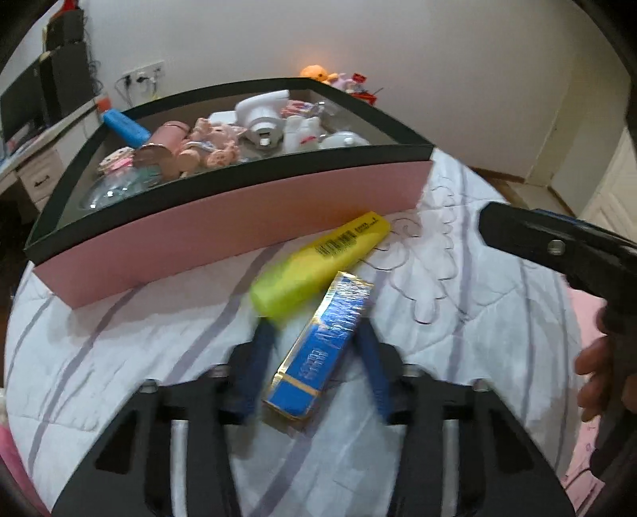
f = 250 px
1. Estimate, in the real 3D scene, the distance from the marker at <319, 263> to the carton at <319, 354>. Use meters. Leave out the unit.
0.050
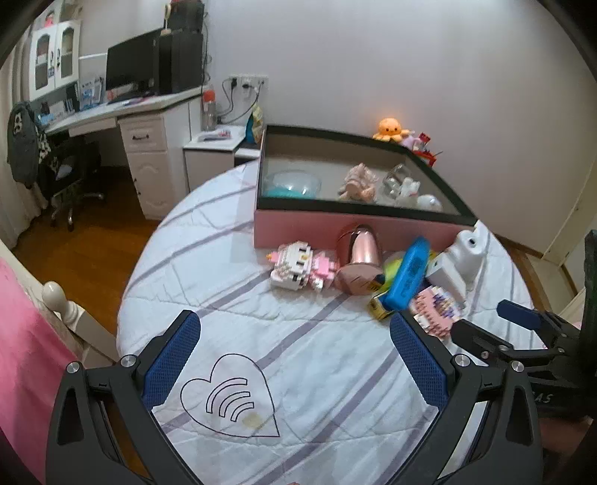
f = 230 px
2. Estimate, in the real 3D scene, the distance from the rose-gold bottle at <360, 257> to the blue case at <407, 274>. Use meters. Leave out the unit.
0.052
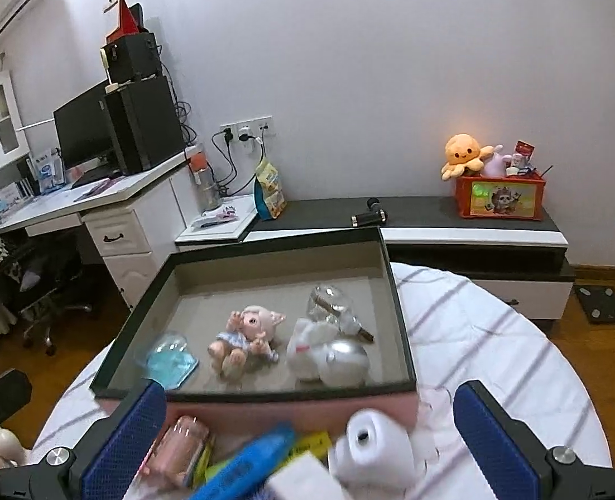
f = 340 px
3. Estimate, in the real 3D scene, the distance from the blue case at <239, 470> to the rose-gold can at <181, 448>. Use meters. Leave out the unit.
0.050
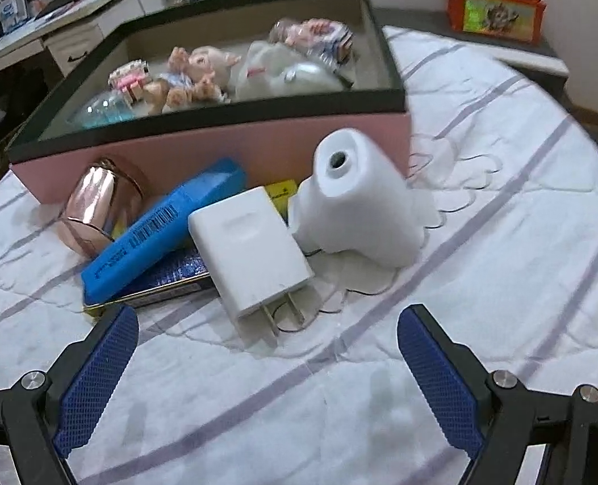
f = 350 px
4. Estimate, in the real 3D scene, the distance from the blue case at <164, 231> to the rose-gold cup at <99, 208>. Use meters. Leave out the unit.
0.049
